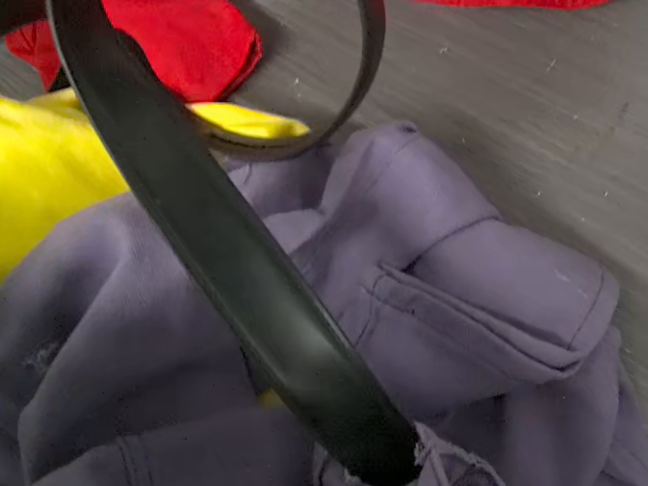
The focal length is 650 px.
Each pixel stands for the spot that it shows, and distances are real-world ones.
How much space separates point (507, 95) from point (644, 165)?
10.8 cm

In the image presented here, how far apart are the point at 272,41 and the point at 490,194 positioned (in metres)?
0.217

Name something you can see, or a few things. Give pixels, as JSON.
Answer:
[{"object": "belt", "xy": [213, 205]}]

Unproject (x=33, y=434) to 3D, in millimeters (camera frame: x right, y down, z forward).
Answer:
(-125, 80, 337)

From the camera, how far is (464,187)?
0.350 metres

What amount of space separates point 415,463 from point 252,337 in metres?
0.083

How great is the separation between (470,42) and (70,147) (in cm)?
27.1

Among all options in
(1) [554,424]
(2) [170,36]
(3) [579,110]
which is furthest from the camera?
(2) [170,36]

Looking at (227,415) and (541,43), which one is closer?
(227,415)

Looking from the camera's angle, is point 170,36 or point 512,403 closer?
point 512,403

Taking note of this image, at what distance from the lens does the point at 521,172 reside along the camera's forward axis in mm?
418

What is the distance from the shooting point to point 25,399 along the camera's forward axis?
1.163 feet

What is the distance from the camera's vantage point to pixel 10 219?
0.366m

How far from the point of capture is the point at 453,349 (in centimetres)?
31.4

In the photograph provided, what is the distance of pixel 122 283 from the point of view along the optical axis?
31.3 cm

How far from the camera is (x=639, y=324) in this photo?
35.5cm

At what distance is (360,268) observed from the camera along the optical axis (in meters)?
0.336

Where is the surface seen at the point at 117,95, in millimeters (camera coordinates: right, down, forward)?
(-62, -44, 229)
